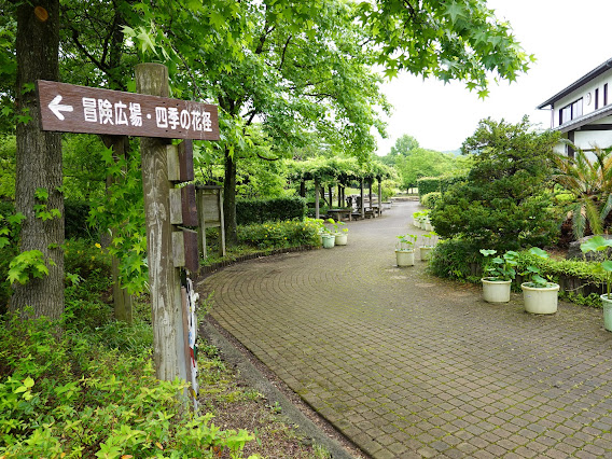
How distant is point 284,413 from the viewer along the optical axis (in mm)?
3642

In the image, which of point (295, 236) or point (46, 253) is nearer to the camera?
point (46, 253)

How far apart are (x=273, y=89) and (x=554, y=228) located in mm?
6852

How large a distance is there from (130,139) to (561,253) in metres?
10.1

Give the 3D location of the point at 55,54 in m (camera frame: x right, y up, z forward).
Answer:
(-2.63, 1.84, 4.09)

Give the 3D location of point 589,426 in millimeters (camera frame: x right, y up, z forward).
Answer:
(2407, -1669, 3373)

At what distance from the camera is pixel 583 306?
6.70 m

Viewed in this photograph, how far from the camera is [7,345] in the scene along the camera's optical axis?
9.68 ft

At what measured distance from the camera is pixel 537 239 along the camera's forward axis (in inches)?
308

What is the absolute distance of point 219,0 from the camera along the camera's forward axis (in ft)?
13.0

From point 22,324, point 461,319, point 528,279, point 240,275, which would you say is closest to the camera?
point 22,324

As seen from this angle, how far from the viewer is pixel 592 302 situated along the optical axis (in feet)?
21.9

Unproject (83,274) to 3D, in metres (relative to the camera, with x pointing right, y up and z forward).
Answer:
(-3.76, -0.76, 6.58)

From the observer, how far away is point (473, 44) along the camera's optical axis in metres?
3.92

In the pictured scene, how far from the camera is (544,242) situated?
7.84 m

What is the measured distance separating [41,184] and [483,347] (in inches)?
216

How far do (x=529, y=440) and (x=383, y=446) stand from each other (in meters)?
1.19

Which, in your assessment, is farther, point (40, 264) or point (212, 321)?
point (212, 321)

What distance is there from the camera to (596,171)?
1026cm

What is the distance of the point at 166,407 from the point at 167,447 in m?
0.35

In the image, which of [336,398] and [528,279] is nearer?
[336,398]

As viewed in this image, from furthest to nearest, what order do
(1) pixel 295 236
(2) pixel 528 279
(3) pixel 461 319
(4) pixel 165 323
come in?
(1) pixel 295 236 → (2) pixel 528 279 → (3) pixel 461 319 → (4) pixel 165 323

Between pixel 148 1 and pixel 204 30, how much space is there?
2.22 feet
